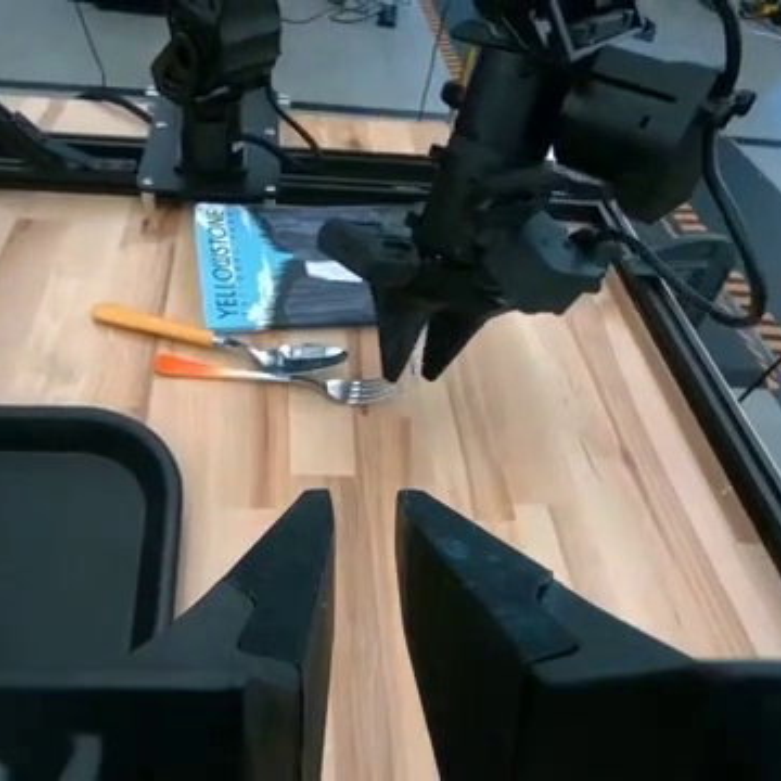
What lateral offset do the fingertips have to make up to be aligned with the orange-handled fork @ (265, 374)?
0.038 metres to the left
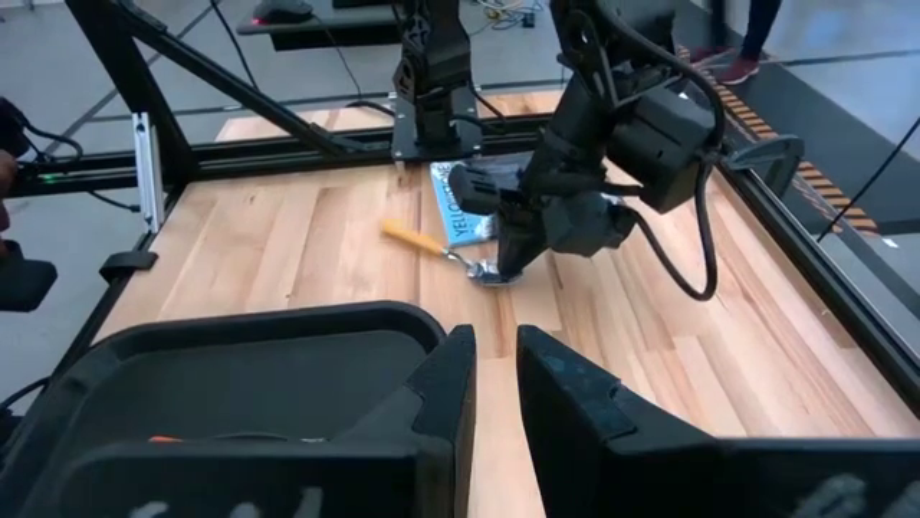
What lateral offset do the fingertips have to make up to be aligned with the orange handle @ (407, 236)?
0.067 metres to the left
